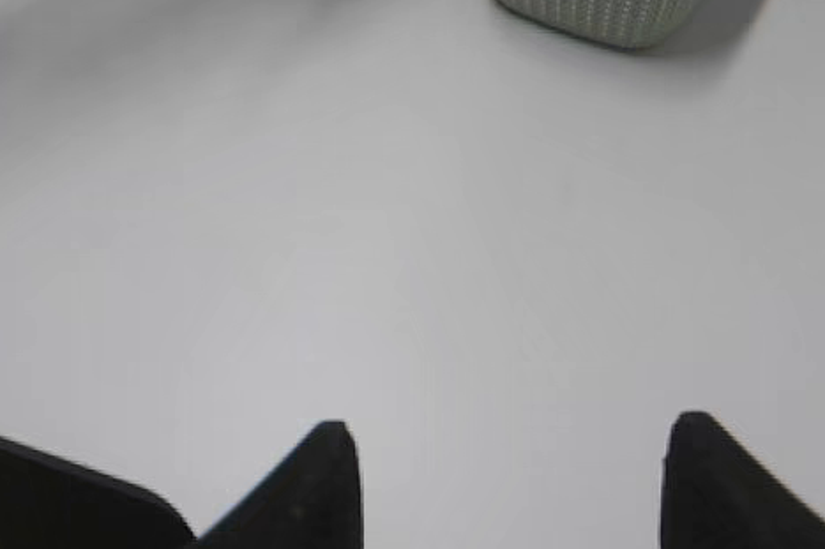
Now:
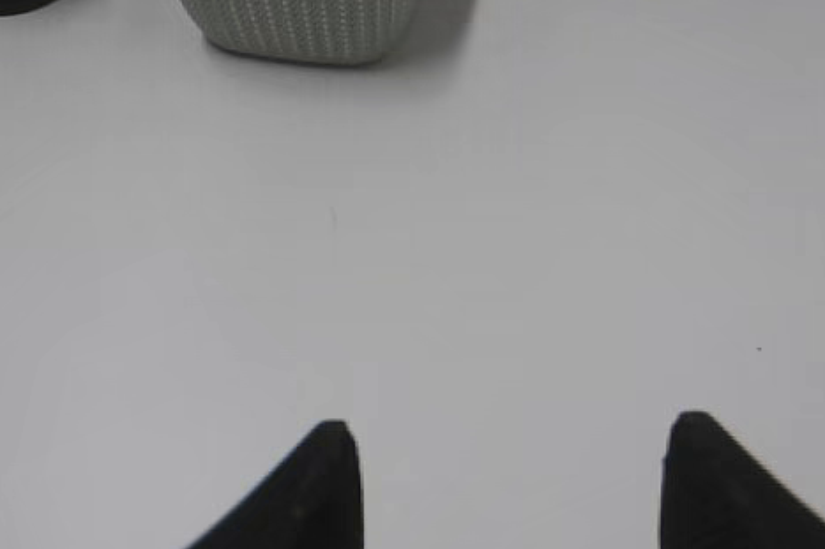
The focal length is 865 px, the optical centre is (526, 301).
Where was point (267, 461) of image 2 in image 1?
[451, 414]
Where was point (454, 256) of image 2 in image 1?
[676, 264]
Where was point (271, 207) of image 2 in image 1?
[512, 170]
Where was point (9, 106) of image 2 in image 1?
[305, 19]
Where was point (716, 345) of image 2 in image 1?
out of view
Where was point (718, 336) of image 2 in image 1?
out of view
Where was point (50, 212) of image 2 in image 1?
[317, 126]
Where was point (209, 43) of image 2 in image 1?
out of view
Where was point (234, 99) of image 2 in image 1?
[503, 57]
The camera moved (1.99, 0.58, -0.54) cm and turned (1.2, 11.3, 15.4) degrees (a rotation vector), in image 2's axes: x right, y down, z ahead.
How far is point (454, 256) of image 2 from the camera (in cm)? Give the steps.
Same point in image 1: (676, 264)
Lens distortion: small
Without the rotation = (676, 264) rotated by (-1.2, -11.3, -15.4) degrees = (493, 267)
Parallax in x = 493 - 454 = 39 px
Pixels from centre = 493 - 526 = -33 px
Depth = (focal length * move right - pixels from centre * move ahead) / parallax = (865 * 1.99 - (-33) * (-0.54)) / 39 = (1721.35 - 17.82) / 39 = 1703.53 / 39 = 43.7 cm
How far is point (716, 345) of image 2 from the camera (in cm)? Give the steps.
Same point in image 1: out of view, so can't triangulate
Depth ~ 41.4 cm
